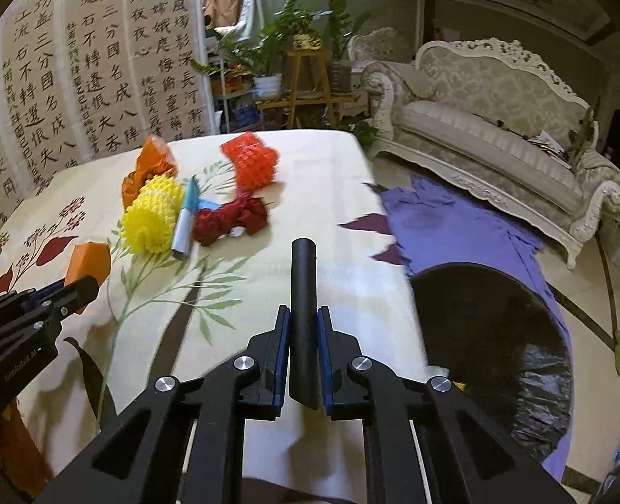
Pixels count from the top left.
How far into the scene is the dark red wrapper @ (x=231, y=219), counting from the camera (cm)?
19.8

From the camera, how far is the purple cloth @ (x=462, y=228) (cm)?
116.3

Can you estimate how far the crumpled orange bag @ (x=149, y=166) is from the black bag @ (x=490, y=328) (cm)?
47.5

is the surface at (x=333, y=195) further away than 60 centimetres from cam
No.

